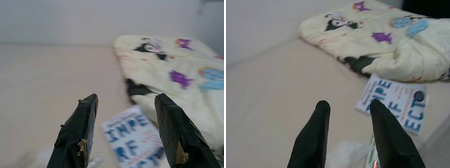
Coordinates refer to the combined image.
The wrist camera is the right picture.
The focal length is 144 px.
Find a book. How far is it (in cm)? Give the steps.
Location: (398, 101)
Edge pixels: (365, 86), (424, 111)
Size in pixels = √((424 - 365)² + (111 - 86)²) = 64 px
True size ≈ 18.8 cm
Distance from the camera = focal length · true size / size in pixels = 144 · 18.8 / 64 = 42.3 cm
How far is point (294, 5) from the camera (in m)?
0.784
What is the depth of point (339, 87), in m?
0.540
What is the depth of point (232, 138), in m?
0.451
